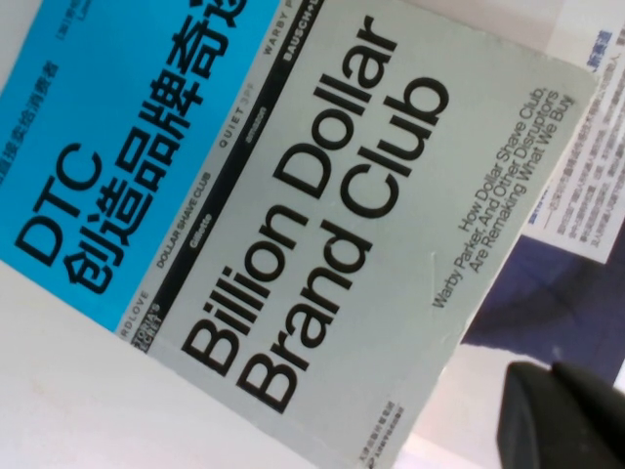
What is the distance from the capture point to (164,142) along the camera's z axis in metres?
0.254

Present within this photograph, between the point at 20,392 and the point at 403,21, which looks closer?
the point at 403,21

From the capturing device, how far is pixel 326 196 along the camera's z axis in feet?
0.767

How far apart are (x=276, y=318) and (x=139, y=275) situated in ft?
0.211

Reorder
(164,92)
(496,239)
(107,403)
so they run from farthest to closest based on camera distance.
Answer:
(107,403)
(164,92)
(496,239)

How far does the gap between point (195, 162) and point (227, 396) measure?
3.82 inches

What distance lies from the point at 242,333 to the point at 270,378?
0.021 m

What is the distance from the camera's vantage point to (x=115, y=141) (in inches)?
10.26

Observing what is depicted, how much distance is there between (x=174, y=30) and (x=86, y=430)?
0.220m

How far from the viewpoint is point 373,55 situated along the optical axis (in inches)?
9.17

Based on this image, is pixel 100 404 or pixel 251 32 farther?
pixel 100 404

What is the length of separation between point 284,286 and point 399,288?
0.045 m

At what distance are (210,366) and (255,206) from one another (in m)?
0.067

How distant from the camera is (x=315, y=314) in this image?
230 mm

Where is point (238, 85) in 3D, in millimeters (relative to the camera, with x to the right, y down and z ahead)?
(-30, -67, 247)

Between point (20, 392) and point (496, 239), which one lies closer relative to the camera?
point (496, 239)

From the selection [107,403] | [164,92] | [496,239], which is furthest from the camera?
[107,403]

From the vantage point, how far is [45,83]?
271 mm

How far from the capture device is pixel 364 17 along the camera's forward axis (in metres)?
0.235

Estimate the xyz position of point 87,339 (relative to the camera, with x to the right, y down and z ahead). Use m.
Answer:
(-0.125, 0.051, 0.334)

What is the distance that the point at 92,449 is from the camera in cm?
33.2

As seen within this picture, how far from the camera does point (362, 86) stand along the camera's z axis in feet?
0.766

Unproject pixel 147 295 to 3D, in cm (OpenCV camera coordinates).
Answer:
(-6.9, 2.0, 25.0)
